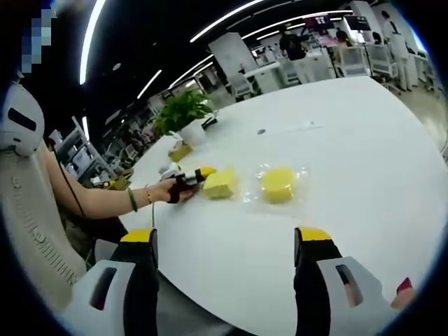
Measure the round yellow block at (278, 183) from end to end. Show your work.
Physical size ≈ 8.2 cm
Endpoints: (278, 167), (278, 203)
Size in the image = 203 - 167 = 36 px
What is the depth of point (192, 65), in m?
4.628
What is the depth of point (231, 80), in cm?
316.6
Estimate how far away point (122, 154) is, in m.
4.740
